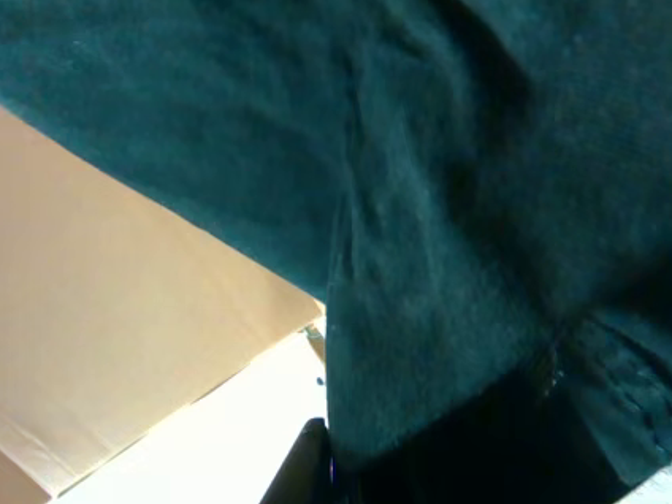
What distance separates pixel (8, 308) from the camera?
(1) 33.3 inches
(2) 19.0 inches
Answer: 1
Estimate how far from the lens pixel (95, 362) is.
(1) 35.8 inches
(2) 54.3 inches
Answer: 1
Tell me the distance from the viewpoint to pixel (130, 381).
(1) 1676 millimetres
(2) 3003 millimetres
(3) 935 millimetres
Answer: 3
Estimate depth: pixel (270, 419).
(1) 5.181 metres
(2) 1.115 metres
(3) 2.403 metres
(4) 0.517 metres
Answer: 3
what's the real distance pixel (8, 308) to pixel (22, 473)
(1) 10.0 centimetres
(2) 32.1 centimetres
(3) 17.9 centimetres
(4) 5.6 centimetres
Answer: 2
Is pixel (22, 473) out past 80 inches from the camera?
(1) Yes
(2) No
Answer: 2
